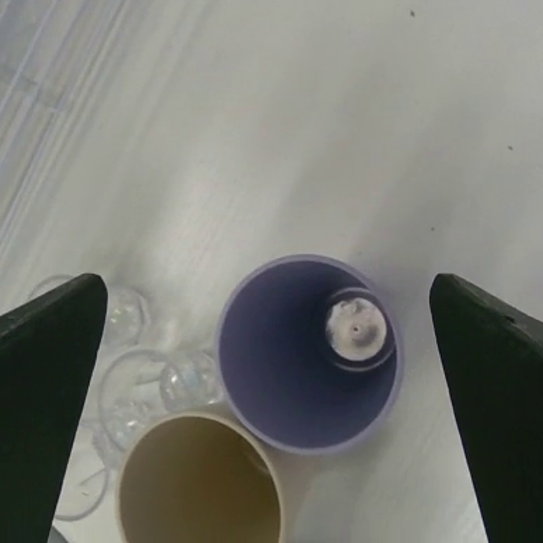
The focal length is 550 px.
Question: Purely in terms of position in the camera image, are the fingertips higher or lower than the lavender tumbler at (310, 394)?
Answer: higher

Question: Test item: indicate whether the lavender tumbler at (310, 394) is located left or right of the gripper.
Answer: right

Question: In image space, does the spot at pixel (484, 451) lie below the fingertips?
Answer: yes

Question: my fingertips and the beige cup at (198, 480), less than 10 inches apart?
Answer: yes

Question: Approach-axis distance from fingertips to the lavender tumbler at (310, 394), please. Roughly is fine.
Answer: 0.04 meters

